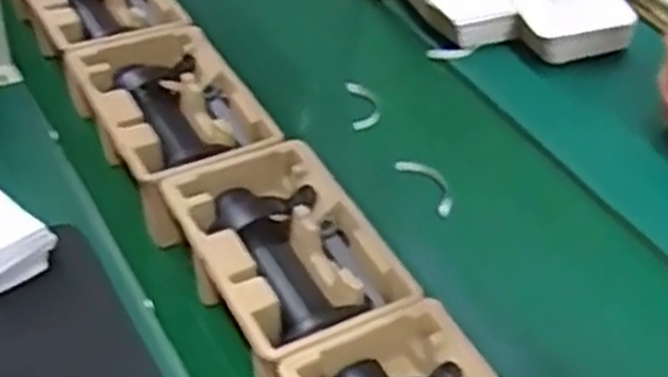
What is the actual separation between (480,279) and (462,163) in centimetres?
20.1

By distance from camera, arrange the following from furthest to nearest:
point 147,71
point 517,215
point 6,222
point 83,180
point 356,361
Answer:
1. point 517,215
2. point 83,180
3. point 147,71
4. point 6,222
5. point 356,361

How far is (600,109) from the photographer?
1.307 metres

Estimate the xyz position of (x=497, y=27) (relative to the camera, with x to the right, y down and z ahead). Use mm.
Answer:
(226, -223, 1201)

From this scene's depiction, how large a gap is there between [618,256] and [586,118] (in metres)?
0.247

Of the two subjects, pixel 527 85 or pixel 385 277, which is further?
pixel 527 85

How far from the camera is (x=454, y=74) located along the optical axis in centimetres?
130.7

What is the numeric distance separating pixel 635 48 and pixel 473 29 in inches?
9.86

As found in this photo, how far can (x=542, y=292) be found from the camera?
4.799ft

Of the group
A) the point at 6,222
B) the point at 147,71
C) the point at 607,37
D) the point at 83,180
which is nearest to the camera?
the point at 6,222

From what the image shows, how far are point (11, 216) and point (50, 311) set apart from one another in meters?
0.099

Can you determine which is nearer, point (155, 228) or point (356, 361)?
point (356, 361)

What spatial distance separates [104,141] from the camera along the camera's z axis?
0.967m

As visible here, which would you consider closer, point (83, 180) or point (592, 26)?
point (83, 180)

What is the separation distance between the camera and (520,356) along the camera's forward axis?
1482mm

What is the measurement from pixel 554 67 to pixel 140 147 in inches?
25.57

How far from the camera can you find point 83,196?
106.4 centimetres

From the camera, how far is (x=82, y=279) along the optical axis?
2.866 ft

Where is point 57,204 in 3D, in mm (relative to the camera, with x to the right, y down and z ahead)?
(-325, 19, 1057)

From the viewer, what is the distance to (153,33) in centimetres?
102.1

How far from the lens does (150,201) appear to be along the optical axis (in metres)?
0.840

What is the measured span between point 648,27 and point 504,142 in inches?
12.61

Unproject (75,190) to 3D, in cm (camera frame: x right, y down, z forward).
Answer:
(-30.6, 0.3, 106.0)
